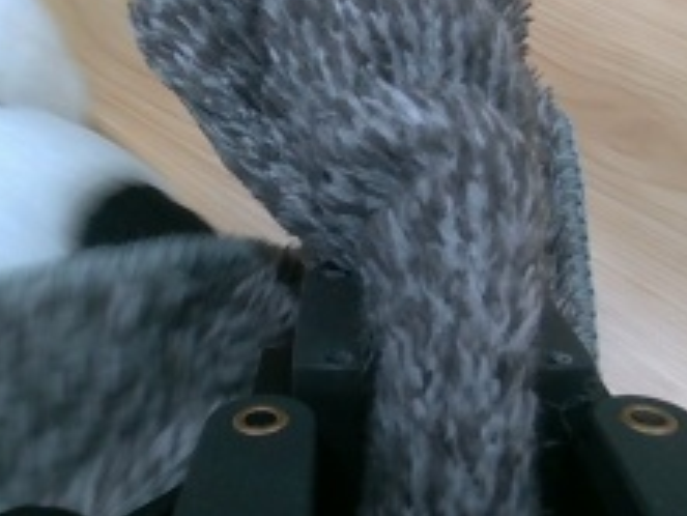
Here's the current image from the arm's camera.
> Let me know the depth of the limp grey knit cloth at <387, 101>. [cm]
8.6 cm.
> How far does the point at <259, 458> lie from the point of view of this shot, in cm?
6.7 cm.
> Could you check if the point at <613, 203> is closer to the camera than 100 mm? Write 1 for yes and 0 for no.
0
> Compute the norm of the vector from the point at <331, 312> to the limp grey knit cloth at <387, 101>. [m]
0.028 m.
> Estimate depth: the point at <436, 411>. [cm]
7.4 cm.
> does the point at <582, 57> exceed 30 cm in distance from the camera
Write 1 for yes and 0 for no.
0
